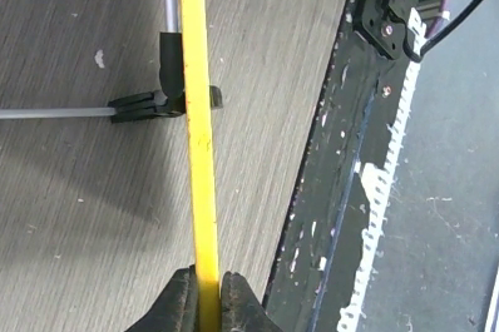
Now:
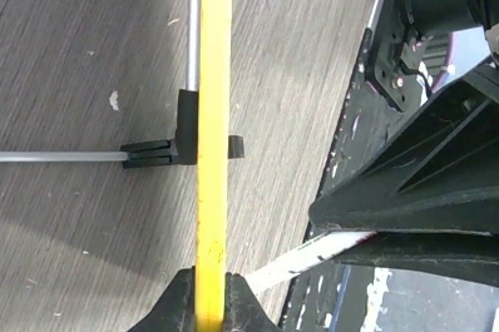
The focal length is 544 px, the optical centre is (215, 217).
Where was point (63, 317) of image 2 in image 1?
[63, 259]
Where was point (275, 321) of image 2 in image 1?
[268, 264]
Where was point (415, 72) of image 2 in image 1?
[405, 19]
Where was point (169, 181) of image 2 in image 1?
[157, 132]
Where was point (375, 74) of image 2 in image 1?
[363, 23]
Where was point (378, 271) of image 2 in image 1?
[372, 216]
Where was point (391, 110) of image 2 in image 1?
[382, 59]
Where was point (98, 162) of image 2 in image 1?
[87, 117]
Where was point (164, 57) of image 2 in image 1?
[146, 15]
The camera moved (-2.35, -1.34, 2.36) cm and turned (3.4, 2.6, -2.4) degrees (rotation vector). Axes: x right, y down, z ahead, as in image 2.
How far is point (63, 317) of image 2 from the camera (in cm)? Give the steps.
In image 1: (63, 259)
Lens distortion: small
With the camera's turn undone = (63, 259) rotated by (-3.4, -2.6, 2.4) degrees = (33, 285)
Disparity in y = 285 - 317 = -32 px
Pixels from centre = 285 - 217 = 68 px
Depth = (focal length * move down - pixels from centre * move ahead) / disparity = (544 * (-1.34) - 68 * 2.36) / (-32) = (-728.96 - 160.48) / (-32) = -889.44 / (-32) = 27.8 cm
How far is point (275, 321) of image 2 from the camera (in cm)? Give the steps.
In image 1: (268, 264)
Lens distortion: small
With the camera's turn undone = (268, 264) rotated by (-3.4, -2.6, 2.4) degrees = (241, 298)
Disparity in x = 241 - 275 = -34 px
Pixels from centre = 241 - 215 = 26 px
Depth = (focal length * move right - pixels from centre * move ahead) / disparity = (544 * (-2.35) - 26 * 2.36) / (-34) = (-1278.4 - 61.36) / (-34) = -1339.76 / (-34) = 39.4 cm
